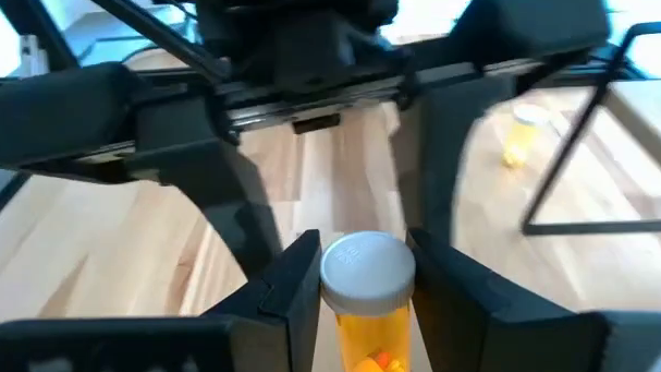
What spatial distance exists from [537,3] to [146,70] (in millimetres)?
542

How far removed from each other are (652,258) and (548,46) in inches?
10.99

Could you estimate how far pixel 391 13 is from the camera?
116 millimetres

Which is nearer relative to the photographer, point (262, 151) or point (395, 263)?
point (395, 263)

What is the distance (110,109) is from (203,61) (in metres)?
0.37

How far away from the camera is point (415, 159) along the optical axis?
13.7 centimetres

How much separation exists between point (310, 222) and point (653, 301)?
274 mm

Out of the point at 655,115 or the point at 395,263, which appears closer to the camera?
the point at 395,263

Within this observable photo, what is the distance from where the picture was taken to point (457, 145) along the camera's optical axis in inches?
5.28

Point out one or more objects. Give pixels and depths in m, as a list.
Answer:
- orange bottle (367, 312): 0.087 m

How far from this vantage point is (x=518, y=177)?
0.35 m

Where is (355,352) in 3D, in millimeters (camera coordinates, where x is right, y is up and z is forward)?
(7, -47, 99)

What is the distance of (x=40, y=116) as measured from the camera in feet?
0.33

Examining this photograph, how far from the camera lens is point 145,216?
0.35 meters

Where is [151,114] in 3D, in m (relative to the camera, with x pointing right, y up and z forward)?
(-0.052, 0.021, 0.103)

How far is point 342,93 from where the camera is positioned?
125mm

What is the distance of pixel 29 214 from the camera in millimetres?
361

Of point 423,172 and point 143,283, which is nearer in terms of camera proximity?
point 423,172
